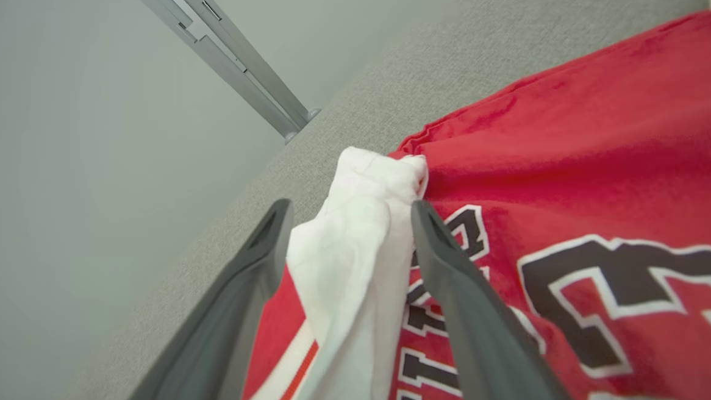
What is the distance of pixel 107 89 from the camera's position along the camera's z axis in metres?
0.44

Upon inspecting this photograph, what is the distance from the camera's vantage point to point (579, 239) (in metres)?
0.10

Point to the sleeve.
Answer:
[349,271]

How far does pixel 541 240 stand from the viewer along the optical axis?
0.11 metres

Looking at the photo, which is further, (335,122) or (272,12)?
(272,12)

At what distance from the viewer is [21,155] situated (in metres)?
0.42

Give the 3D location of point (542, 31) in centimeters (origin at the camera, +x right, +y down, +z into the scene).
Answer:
(12.3, -11.1, 19.3)

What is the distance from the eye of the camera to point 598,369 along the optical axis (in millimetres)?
86

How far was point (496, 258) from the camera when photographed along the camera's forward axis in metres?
0.12

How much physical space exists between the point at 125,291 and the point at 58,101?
0.40 m

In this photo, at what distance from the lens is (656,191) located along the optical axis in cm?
10.8

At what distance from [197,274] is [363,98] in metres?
0.22

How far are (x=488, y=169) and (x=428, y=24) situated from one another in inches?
8.86

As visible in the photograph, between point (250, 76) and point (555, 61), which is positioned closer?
point (555, 61)

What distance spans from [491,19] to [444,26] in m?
0.05

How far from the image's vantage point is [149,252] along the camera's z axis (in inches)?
23.35

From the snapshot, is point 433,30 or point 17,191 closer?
point 433,30

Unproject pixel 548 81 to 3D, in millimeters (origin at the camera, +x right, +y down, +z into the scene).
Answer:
(105, -64, 161)
